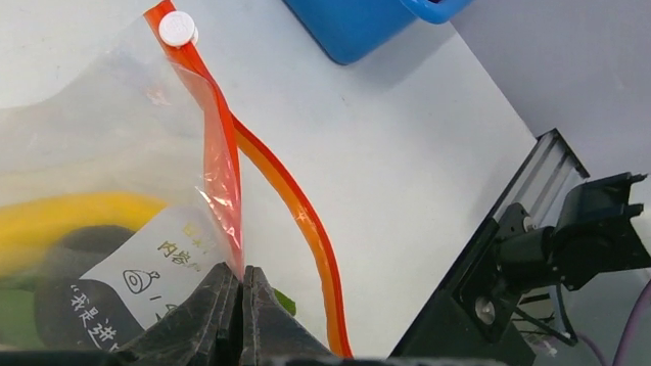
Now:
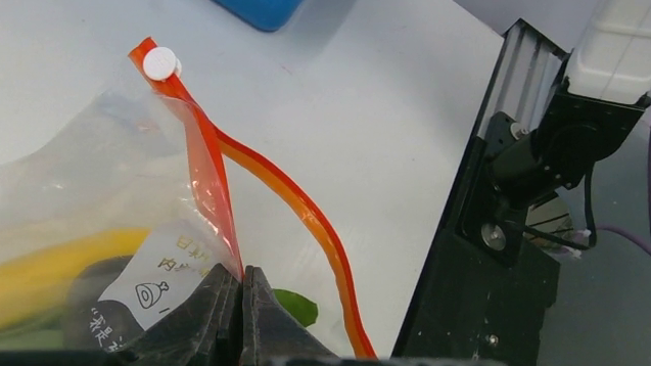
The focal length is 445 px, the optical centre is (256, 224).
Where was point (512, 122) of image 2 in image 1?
[526, 215]
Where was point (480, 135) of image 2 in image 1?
[496, 218]
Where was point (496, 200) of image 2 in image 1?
[495, 279]
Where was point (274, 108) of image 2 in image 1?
[326, 131]
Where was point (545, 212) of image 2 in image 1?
[532, 309]
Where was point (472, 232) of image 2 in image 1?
[467, 300]
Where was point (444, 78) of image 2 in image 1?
[477, 157]
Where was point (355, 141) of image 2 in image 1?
[387, 184]
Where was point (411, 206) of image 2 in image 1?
[420, 258]
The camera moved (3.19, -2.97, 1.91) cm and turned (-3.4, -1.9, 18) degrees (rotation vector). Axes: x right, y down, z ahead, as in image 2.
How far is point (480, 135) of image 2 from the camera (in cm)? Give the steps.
In image 1: (496, 218)
Lens distortion: small
Corrected for the turn = (496, 218) rotated by (3.4, 1.9, -18) degrees = (499, 113)
Parallax in y = 113 − 135 = -22 px
Pixels from centre = 113 − 224 = -111 px
Depth = (focal length × move down − pixels from centre × move ahead) / parallax = (445 × (-2.97) − (-111) × 1.91) / (-22) = (-1321.65 − (-212.01)) / (-22) = -1109.64 / (-22) = 50.4 cm
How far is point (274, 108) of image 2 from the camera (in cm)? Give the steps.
In image 1: (326, 131)
Lens distortion: small
Corrected for the turn = (326, 131) rotated by (3.4, 1.9, -18) degrees = (305, 83)
Parallax in x = 305 − 274 = 31 px
Pixels from centre = 305 − 256 = 49 px
Depth = (focal length × move right − pixels from centre × move ahead) / parallax = (445 × 3.19 − 49 × 1.91) / 31 = (1419.55 − 93.59) / 31 = 1325.96 / 31 = 42.8 cm
